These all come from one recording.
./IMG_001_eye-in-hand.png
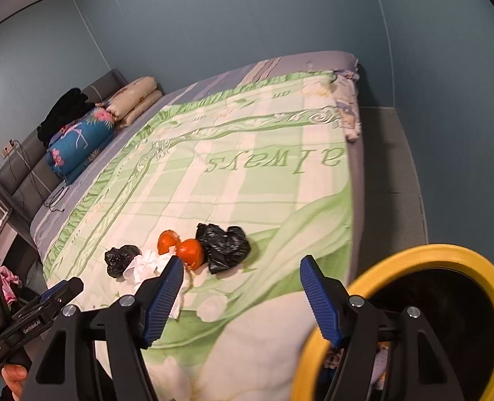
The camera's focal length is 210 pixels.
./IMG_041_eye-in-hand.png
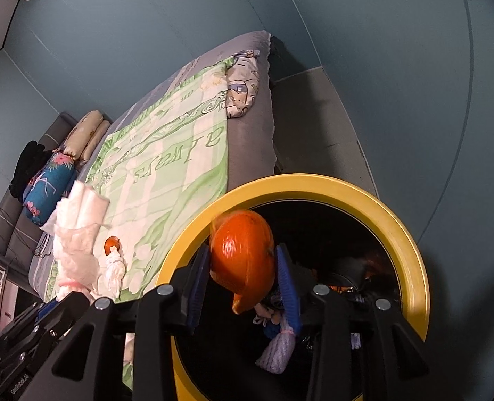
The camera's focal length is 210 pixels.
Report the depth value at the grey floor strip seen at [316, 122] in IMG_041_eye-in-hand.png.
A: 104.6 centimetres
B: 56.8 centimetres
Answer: A
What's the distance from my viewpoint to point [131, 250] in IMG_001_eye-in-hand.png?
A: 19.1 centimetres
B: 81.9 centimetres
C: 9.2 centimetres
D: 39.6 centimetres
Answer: D
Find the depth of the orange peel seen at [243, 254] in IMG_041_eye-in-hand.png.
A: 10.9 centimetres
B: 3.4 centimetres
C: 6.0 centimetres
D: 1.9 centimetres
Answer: A
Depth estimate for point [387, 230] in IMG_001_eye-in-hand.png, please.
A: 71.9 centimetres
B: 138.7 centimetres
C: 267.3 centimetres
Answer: A
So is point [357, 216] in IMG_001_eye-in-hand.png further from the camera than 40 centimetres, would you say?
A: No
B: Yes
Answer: A
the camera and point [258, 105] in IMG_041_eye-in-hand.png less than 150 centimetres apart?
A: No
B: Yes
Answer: B
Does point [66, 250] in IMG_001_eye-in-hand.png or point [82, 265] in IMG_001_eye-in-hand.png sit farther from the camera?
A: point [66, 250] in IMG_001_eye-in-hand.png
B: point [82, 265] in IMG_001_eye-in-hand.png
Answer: A
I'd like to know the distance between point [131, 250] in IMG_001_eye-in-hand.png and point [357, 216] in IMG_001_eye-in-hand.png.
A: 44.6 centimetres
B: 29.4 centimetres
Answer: A
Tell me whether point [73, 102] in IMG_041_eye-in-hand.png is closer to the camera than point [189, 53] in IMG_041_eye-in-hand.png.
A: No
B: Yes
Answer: A
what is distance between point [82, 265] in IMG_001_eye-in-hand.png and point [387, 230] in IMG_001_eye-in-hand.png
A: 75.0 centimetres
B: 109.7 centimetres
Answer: B
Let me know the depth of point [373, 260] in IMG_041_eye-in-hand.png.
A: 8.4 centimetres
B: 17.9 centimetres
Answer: B
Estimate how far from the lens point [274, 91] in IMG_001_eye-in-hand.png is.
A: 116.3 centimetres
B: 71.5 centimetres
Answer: B
